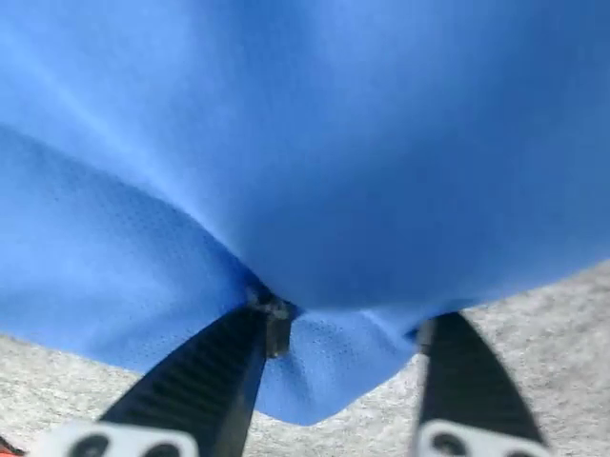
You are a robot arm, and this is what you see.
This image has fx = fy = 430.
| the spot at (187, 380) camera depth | 91 millimeters. |
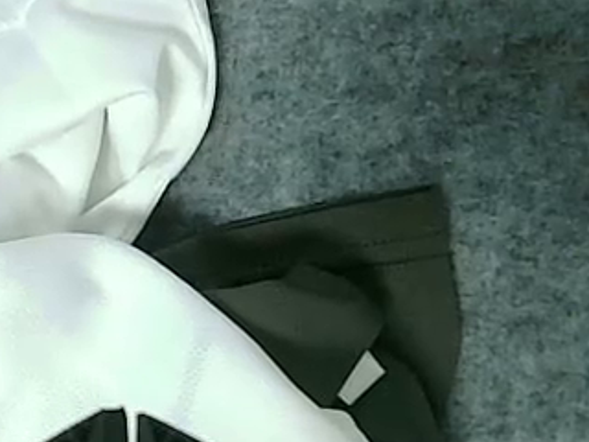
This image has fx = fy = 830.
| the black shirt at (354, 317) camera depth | 217 millimeters. |
